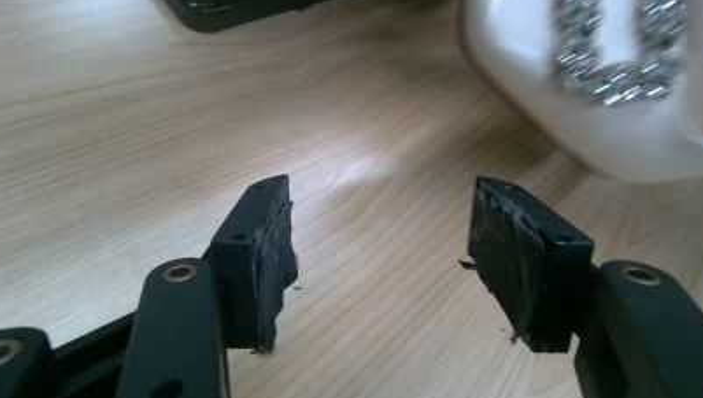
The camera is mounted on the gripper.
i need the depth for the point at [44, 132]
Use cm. Roughly 14.0 cm from the viewpoint.
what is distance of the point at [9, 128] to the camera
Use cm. About 13.6 cm from the camera.
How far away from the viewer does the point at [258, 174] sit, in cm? It's 16.4 cm away.
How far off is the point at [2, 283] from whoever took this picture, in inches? The depth is 4.6 in.
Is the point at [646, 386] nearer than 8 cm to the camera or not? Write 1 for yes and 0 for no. 1
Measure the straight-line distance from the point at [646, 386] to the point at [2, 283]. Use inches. That's roughly 6.4 in.
